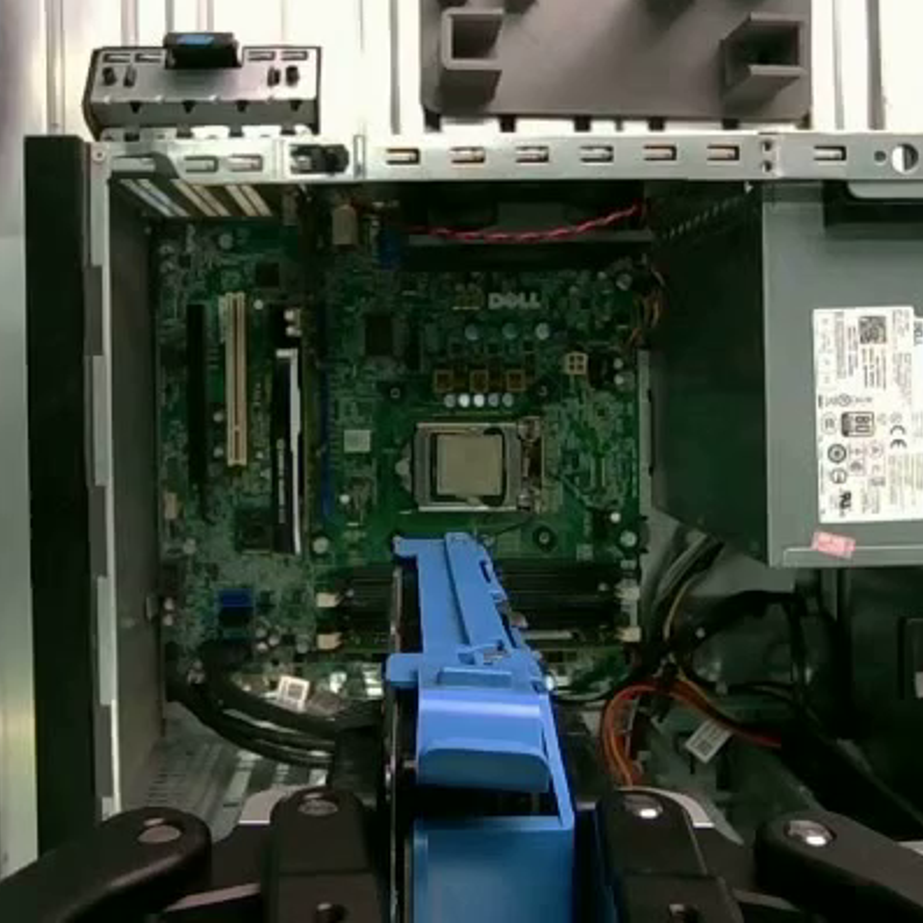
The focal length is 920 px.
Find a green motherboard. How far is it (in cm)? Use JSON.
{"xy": [359, 398], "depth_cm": 46.5}
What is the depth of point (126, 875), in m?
0.094
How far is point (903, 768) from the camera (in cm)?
39.6
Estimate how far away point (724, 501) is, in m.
0.373
